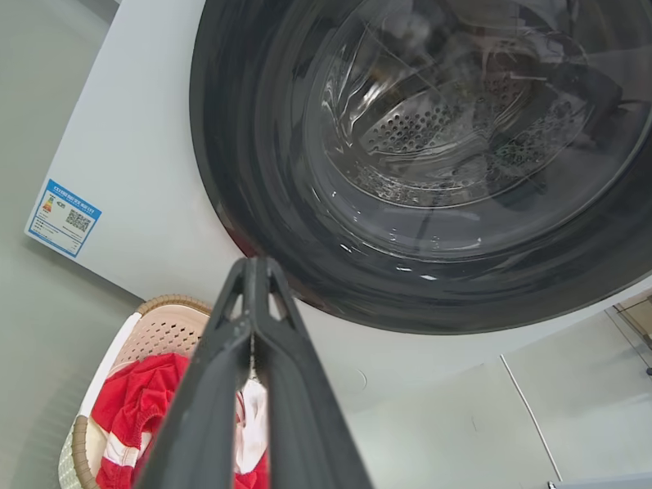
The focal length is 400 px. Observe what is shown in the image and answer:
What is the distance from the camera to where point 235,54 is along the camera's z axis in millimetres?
321

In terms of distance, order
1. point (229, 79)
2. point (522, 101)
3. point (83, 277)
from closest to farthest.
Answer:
point (229, 79)
point (522, 101)
point (83, 277)

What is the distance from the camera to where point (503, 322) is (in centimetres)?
50.6

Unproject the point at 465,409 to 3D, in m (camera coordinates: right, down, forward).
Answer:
(0.384, 0.459, 1.166)

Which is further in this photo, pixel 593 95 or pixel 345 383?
pixel 345 383

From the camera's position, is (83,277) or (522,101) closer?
(522,101)

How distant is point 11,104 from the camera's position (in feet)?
2.01

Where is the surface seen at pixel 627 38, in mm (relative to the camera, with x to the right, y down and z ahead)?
(230, -159, 343)

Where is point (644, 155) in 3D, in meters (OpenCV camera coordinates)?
(0.278, -0.078, 0.397)

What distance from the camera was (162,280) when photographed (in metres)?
0.52

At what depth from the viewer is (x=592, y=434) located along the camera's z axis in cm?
167.8

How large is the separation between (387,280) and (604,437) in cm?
175.9

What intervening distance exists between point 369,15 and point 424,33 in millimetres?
61

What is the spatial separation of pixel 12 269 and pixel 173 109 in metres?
0.34

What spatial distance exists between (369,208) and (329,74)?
14.7cm

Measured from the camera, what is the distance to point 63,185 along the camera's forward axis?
429 millimetres

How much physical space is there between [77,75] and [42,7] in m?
0.23

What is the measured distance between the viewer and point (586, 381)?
1.96 meters

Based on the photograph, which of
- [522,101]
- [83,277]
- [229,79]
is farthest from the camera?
[83,277]

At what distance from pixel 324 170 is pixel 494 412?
1.17m

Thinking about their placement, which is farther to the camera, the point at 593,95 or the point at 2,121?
the point at 2,121

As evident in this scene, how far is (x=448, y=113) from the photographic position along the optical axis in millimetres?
426

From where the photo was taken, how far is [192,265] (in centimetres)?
49.5
